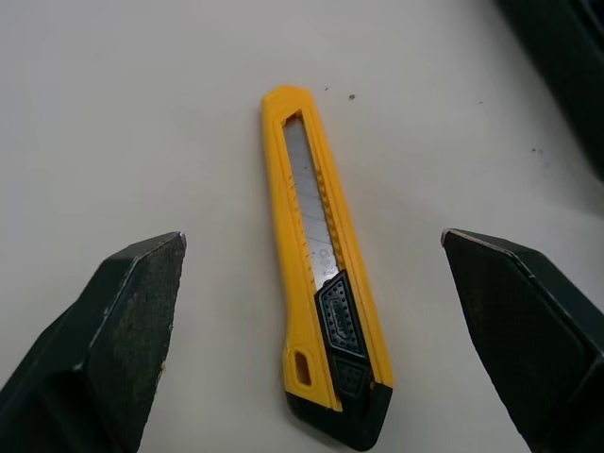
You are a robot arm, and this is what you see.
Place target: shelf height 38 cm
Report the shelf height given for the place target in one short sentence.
The shelf height is 38 cm.
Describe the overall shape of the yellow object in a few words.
Long and narrow
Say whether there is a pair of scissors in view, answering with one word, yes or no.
No
I need to know if the yellow utility knife located at (326, 274) is closer than 0.091 meters to the camera.
No
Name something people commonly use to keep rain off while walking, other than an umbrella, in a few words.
A raincoat
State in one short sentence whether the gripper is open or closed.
The gripper is open.
Relative to the spot at pixel (590, 427), how far back does the spot at pixel (255, 285) sit? Use m. Use a full sentence.
Subtracting the depth of the spot at pixel (590, 427) from that of the spot at pixel (255, 285) gives 0.085 meters.
